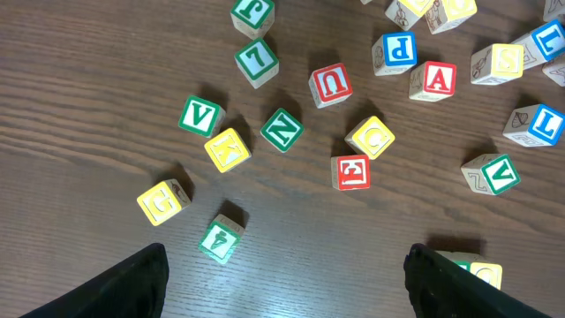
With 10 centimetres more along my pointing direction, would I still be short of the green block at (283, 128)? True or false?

true

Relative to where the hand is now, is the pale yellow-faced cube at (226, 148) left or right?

left

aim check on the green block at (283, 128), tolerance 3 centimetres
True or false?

true

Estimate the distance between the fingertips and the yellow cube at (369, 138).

18.9 centimetres

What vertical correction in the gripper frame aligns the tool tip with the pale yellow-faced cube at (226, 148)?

3.1 centimetres down

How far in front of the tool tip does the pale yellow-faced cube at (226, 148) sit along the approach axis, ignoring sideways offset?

16.1 centimetres

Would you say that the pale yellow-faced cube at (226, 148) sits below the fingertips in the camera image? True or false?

false

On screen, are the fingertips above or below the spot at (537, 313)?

above

